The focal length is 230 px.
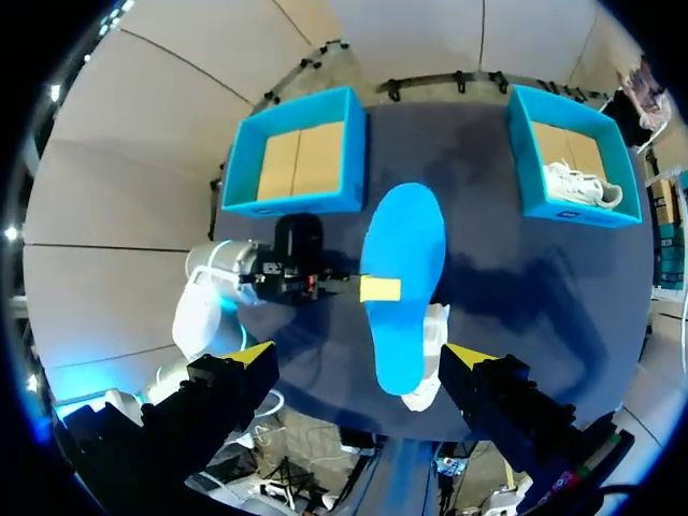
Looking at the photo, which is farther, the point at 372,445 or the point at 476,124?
the point at 372,445

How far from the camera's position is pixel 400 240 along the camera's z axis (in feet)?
0.765

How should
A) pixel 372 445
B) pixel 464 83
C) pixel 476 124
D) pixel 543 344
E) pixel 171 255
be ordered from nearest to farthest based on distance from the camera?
pixel 543 344, pixel 476 124, pixel 372 445, pixel 464 83, pixel 171 255

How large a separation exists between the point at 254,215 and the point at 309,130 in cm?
31.8

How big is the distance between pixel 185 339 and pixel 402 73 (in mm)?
1754

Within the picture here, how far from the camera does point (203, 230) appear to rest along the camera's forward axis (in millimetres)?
1575

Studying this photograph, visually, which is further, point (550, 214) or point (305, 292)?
point (550, 214)

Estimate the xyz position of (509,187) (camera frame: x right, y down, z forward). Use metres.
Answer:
(0.368, -0.189, 0.445)

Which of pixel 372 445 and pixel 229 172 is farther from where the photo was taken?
pixel 372 445

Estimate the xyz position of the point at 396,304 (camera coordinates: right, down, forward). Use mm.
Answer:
(39, 43, 233)

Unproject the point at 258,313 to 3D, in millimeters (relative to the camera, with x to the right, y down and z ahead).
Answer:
(-325, 159, 669)

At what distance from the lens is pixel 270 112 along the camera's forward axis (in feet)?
1.677

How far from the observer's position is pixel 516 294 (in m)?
0.443

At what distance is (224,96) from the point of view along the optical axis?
1251 millimetres

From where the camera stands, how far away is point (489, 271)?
0.466 metres

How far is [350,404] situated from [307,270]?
51.9 centimetres

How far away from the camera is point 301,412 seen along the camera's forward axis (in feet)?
2.050

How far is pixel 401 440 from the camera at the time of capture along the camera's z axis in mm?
796

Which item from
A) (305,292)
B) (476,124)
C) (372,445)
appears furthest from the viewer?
(372,445)

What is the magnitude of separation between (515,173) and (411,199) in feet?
1.393

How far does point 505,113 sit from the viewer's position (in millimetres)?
418

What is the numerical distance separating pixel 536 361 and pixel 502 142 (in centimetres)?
58.2

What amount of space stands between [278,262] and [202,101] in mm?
1924
